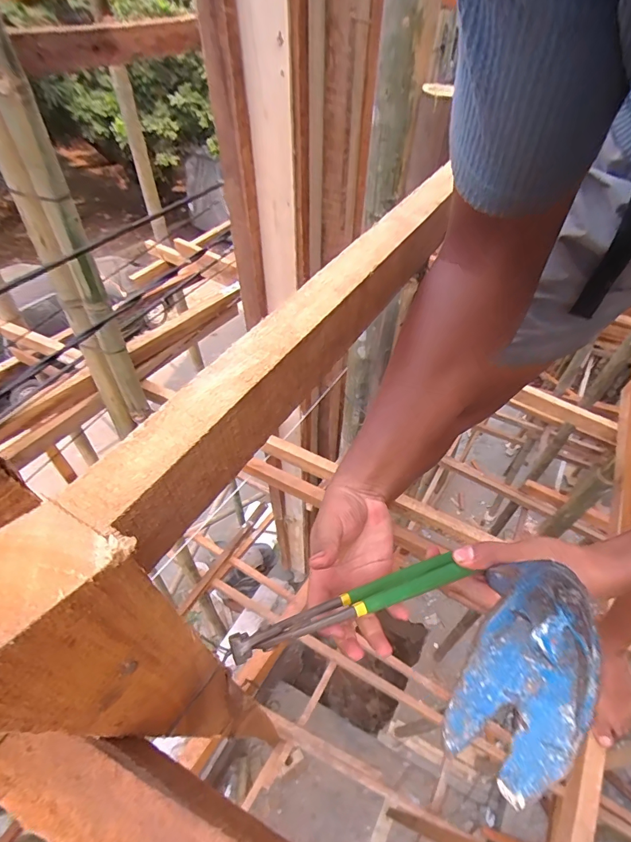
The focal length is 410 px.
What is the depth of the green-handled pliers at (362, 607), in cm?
33.2
